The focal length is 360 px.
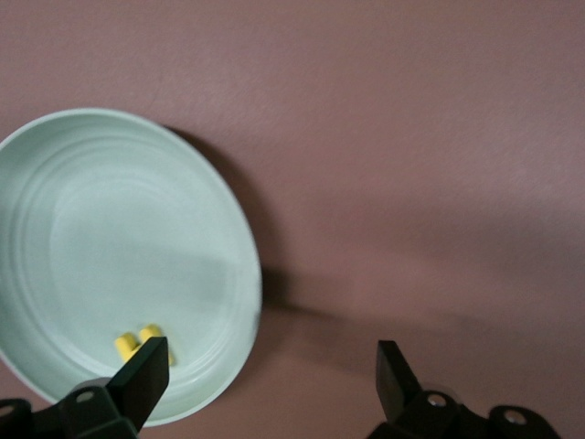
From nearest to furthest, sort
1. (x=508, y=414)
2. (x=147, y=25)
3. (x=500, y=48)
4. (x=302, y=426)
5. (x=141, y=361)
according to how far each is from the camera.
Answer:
(x=508, y=414), (x=141, y=361), (x=500, y=48), (x=147, y=25), (x=302, y=426)

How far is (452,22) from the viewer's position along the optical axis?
18.6 centimetres

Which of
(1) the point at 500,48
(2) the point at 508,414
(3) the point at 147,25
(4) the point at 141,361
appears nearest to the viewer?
(2) the point at 508,414

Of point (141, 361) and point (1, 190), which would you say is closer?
point (141, 361)

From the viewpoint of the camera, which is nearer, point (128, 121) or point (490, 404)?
point (128, 121)

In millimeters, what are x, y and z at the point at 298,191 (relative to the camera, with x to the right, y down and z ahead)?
(2, -19, 213)

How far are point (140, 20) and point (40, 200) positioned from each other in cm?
13.3

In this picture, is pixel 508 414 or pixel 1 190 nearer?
pixel 508 414

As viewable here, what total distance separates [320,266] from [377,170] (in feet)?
0.22

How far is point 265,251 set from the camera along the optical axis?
0.22 metres

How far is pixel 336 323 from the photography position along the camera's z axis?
22.3cm

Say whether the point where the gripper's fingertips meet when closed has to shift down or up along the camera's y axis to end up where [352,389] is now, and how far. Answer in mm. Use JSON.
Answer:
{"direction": "down", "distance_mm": 46}

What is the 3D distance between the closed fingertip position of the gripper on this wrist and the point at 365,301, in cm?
7.8

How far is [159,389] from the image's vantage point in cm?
14.2

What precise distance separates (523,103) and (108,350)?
0.993 ft

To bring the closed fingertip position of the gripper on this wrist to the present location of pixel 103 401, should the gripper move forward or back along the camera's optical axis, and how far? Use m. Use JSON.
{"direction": "back", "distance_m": 0.063}

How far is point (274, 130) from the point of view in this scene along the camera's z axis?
0.21 metres

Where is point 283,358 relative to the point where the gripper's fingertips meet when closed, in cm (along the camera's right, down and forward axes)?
(0.3, 2.7, 6.9)

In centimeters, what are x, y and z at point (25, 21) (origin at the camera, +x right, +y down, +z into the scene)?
(-16.8, -12.6, 22.0)

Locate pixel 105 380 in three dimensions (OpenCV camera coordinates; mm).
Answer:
(-119, 99, 220)

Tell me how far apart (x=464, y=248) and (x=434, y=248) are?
0.02 metres

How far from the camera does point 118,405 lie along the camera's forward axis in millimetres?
111

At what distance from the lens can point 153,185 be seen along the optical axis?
22.1 centimetres

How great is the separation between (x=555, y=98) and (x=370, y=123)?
0.10 meters

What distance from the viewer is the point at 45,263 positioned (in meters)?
0.24

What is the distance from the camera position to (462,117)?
193mm
